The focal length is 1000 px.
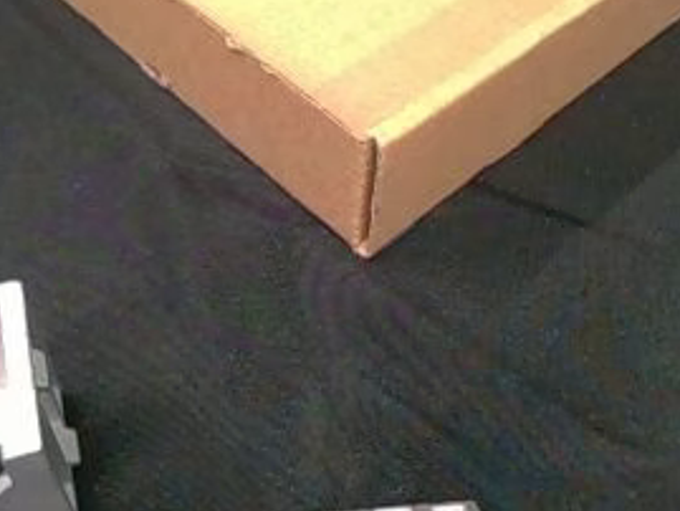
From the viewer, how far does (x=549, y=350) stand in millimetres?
231

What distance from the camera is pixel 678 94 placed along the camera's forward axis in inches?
11.05

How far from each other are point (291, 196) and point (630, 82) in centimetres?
10.6

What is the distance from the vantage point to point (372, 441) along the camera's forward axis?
215 mm

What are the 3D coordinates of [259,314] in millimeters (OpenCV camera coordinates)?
(-19, 14, 231)

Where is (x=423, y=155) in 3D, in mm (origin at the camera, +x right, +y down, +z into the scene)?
(19, -23, 225)

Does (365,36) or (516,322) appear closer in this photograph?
(516,322)

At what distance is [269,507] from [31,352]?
0.059 meters

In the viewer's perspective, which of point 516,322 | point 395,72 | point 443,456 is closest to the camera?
point 443,456

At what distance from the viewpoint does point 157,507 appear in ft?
0.670

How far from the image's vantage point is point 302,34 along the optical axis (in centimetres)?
28.2

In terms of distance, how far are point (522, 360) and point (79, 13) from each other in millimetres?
159

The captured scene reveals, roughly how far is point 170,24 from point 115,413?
9.6cm

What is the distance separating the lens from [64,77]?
270mm

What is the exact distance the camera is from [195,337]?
227 mm

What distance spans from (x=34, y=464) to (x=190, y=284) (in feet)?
0.232

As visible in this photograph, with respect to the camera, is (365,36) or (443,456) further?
(365,36)

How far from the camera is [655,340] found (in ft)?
0.766

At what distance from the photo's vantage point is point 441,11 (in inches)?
11.44

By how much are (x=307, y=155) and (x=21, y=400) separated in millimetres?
90

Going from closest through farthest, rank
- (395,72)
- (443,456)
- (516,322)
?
(443,456) → (516,322) → (395,72)

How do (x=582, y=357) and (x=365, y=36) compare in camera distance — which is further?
(x=365, y=36)

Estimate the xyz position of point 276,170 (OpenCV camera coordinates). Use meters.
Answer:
(-0.016, -0.021, 0.249)
